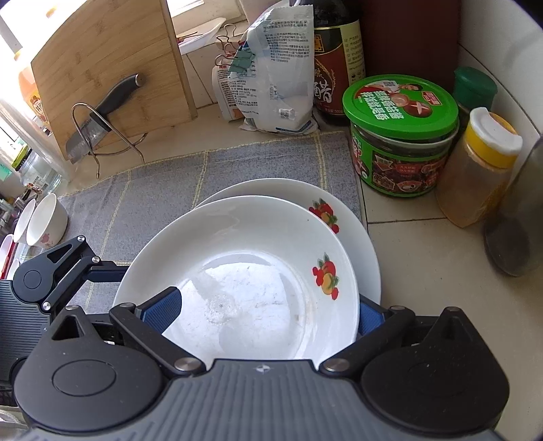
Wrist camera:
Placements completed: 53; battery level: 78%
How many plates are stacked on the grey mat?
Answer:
There are two plates stacked on the grey mat.
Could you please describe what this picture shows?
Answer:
The picture shows a black gripper at white plates decorated with strawberries on a grey mat, with jars, a bag, a knife and a wooden board on the counter around them.
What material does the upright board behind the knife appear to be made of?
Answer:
The upright board appears to be made of wood.
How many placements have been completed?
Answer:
A total of 53 placements have been completed.
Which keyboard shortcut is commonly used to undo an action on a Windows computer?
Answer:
Ctrl+Z
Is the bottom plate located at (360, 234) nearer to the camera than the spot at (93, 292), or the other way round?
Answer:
The bottom plate located at (360, 234)
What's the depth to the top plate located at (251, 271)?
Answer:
6 inches
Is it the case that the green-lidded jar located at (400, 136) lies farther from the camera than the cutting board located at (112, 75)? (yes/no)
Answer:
No
